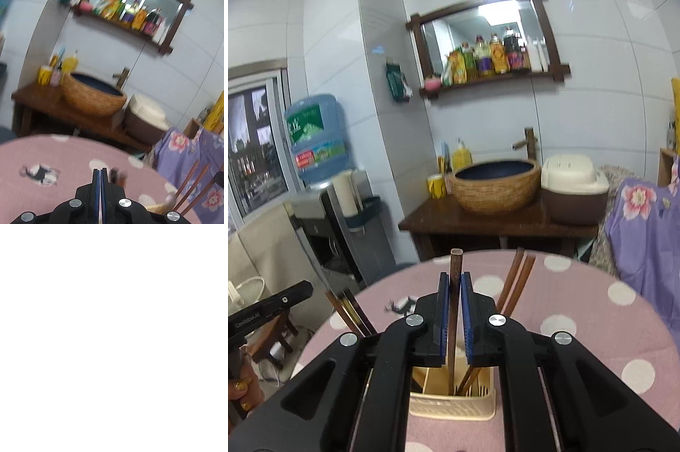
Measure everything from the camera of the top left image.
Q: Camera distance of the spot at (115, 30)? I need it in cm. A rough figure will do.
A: approx. 100 centimeters
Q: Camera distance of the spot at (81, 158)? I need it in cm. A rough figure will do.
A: approx. 47 centimeters
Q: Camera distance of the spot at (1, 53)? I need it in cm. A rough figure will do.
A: approx. 62 centimeters
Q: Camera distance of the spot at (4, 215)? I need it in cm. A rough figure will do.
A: approx. 19 centimeters
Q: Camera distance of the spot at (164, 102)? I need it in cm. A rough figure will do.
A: approx. 122 centimeters
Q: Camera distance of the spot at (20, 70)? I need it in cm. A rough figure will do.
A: approx. 67 centimeters
